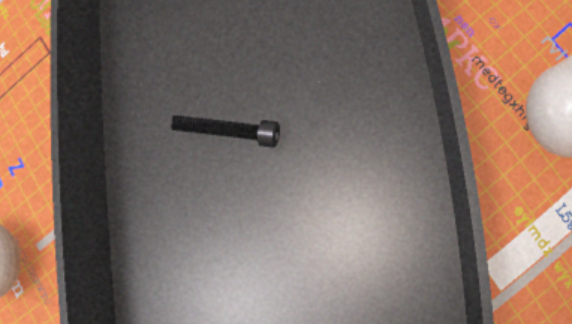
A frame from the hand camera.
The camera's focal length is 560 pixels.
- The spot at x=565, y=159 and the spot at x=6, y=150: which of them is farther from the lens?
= spot at x=6, y=150
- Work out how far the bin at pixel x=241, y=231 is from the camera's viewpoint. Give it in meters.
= 0.324
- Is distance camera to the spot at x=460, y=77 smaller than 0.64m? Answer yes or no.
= yes
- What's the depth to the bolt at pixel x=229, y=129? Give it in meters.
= 0.325
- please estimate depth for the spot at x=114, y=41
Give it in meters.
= 0.364
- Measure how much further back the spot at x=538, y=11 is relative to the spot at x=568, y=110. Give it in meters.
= 0.059
